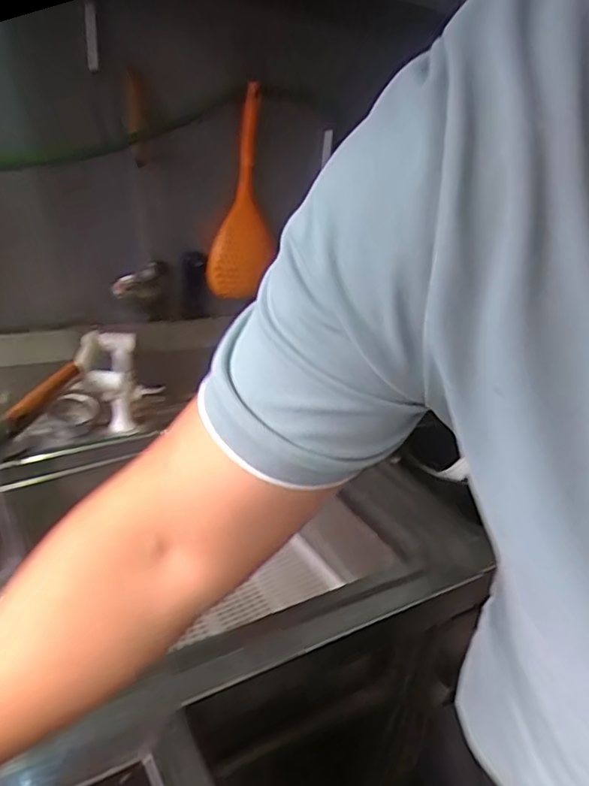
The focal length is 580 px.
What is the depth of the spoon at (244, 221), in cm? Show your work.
Edge pixels: (259, 83), (211, 292)
Real size parallel to the image plane ≈ 36.0 cm
Size in the image = √((259 − 211)² + (292 − 83)²) = 214 px
Distance from the camera = focal length × real size / size in the image = 580 × 36.0 / 214 = 97.6 cm
